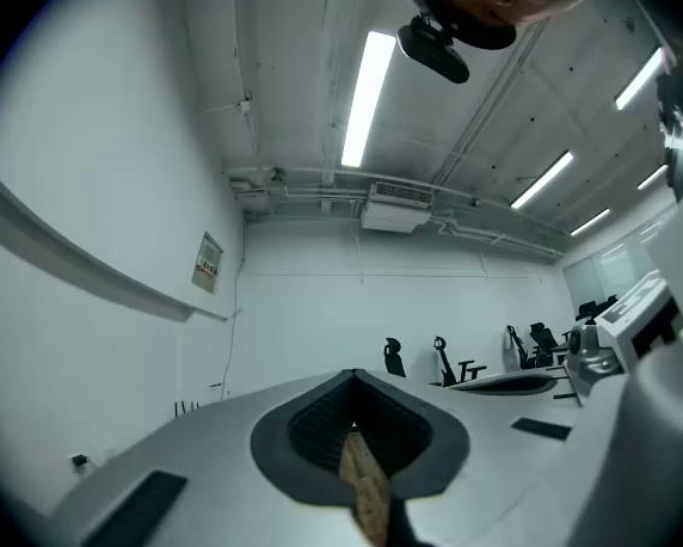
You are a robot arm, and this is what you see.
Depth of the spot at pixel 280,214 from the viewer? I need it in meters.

2.51m.

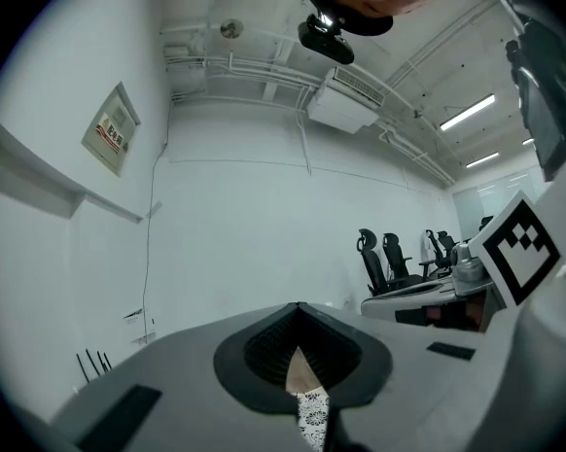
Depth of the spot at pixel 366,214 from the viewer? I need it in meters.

1.83m.

